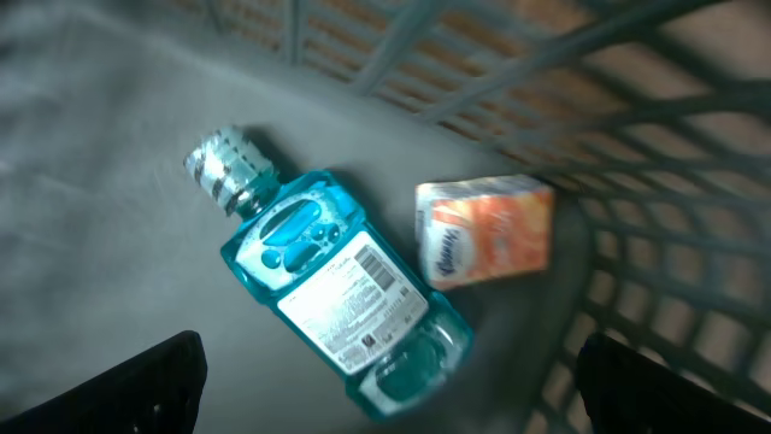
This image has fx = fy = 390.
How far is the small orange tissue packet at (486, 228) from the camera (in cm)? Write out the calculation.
Actual span: about 5.8 cm
Opposite edges: (481, 179), (491, 278)
Span in the image = sqrt((491 - 481)^2 + (278 - 179)^2) = 100 px
Depth = focal length * actual span / span in the image = 390 * 5.8 / 100 = 22.6 cm
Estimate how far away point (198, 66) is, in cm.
20.0
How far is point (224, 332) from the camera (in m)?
0.223
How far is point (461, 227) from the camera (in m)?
0.213
